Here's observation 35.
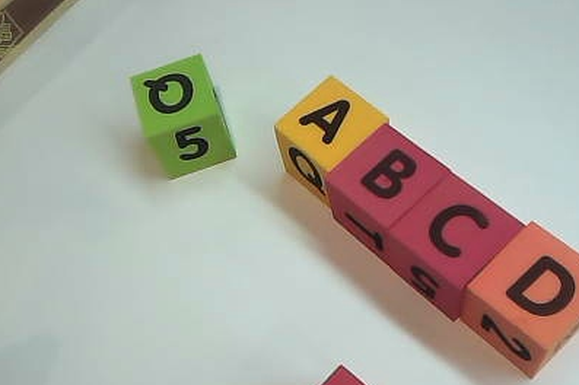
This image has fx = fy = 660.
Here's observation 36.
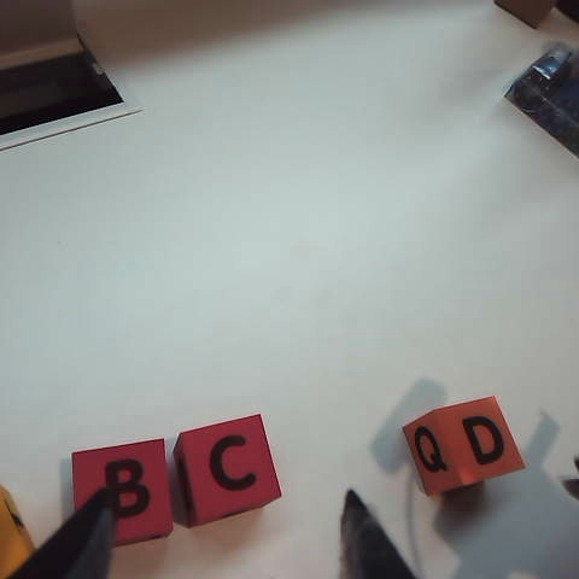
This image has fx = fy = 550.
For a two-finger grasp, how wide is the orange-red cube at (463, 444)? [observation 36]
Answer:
Something like 7.1 cm.
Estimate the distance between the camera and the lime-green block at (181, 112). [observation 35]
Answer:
Close to 41.7 cm.
